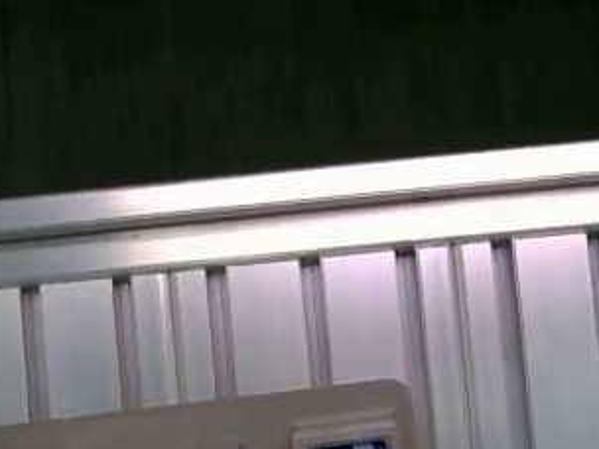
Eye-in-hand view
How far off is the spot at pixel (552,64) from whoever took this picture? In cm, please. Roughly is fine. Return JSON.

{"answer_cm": 118}

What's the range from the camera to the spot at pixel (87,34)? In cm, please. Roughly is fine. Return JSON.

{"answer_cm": 122}

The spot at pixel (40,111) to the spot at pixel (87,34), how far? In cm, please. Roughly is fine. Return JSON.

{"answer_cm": 14}

